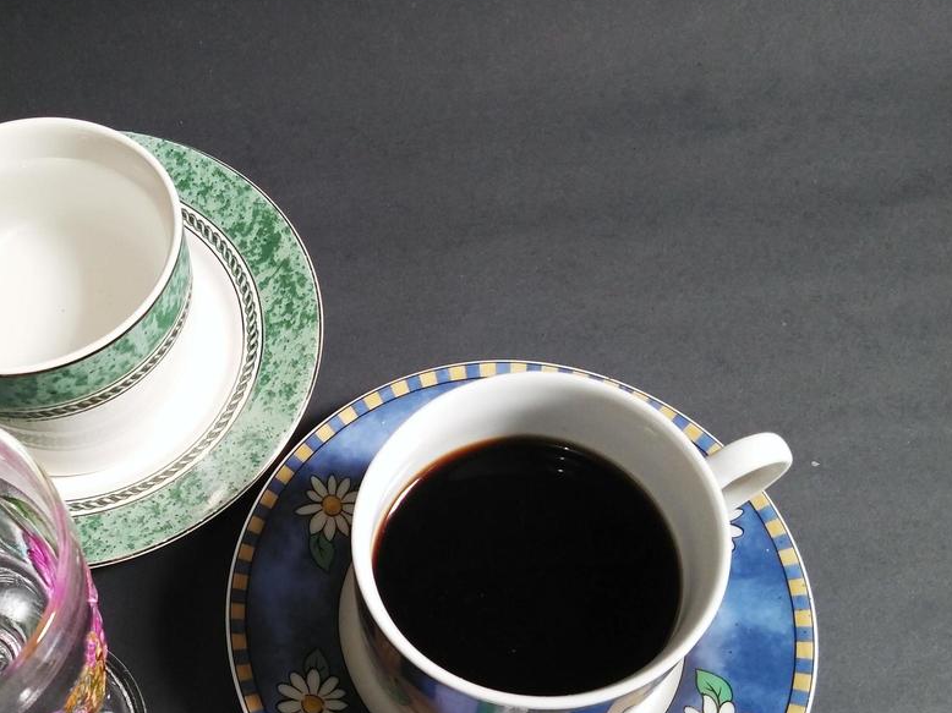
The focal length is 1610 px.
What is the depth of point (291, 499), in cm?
42.6
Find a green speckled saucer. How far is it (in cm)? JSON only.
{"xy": [208, 398], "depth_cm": 44.3}
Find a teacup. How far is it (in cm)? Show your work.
Position in the image: (605, 439)
Opposite edges: (387, 691), (767, 432)
Size in pixels = sqrt((767 - 387)**2 + (691 - 432)**2) = 460 px
Physical size ~ 10.5 cm
Distance from the camera = focal length * physical size / size in pixels = 1610 * 10.5 / 460 = 36.8 cm
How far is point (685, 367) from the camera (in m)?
0.492
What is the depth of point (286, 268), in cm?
45.7
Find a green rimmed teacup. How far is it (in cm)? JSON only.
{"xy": [29, 285], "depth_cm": 46.6}
